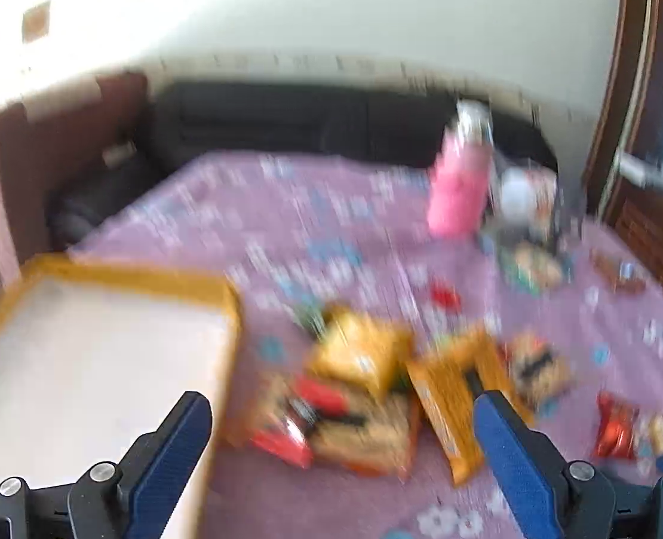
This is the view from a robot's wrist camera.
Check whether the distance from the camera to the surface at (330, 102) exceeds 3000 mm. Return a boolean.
false
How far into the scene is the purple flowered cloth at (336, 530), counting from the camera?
18.5 cm
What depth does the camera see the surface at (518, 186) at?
57.7 cm
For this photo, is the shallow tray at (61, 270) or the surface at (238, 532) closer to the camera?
the surface at (238, 532)
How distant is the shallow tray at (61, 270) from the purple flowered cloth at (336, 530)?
34.2 cm
